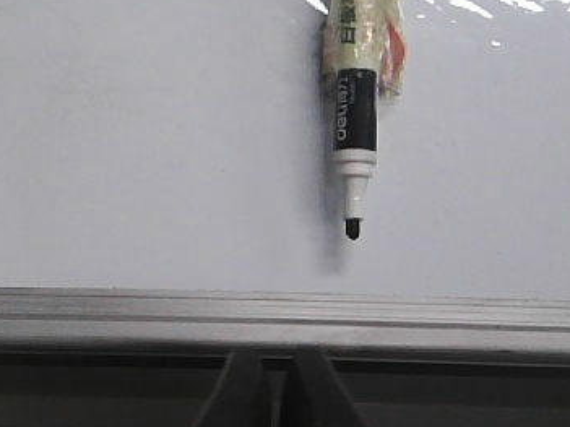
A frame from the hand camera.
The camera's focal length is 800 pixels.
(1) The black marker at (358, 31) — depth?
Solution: Approx. 11 inches.
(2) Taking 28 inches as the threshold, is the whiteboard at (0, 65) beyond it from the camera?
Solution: No.
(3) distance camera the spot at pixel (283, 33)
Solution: Approx. 12 inches.
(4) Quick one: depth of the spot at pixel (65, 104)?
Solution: Approx. 11 inches.
